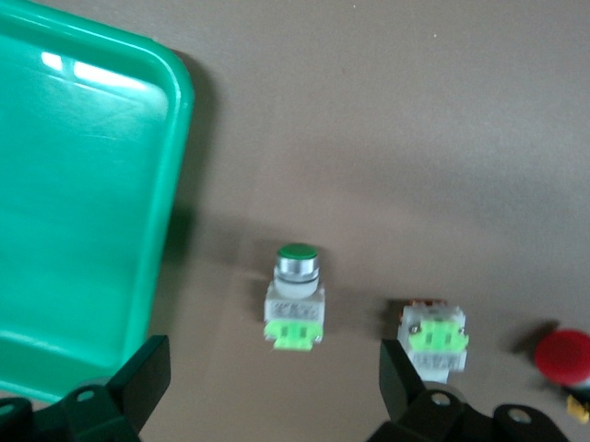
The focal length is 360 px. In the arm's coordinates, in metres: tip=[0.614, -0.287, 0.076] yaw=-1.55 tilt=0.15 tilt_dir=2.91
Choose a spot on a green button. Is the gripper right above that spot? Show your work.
Green button: at (298, 296)
Spot straight below the gripper: (284, 304)
Offset right in the picture ≈ 0.009 m
Offset up in the picture ≈ 0.005 m
Picture right, in the arm's axes = (cos(yaw), sin(yaw)) = (cos(-1.55), sin(-1.55)) = (0.021, -1.000)
Picture up, in the arm's axes = (-sin(yaw), cos(yaw)) = (1.000, 0.021)
Move = offset right × picture right + offset up × picture up = 0.009 × (0.021, -1.000) + 0.005 × (1.000, 0.021) = (0.005, -0.009) m
Goal = tip + move = (0.614, -0.287) + (0.005, -0.009) = (0.619, -0.296) m
Distance to move = √(0.005² + (-0.009)²) = 0.010 m
Lined up (within 0.02 m)? 0.010 < 0.02, so yes
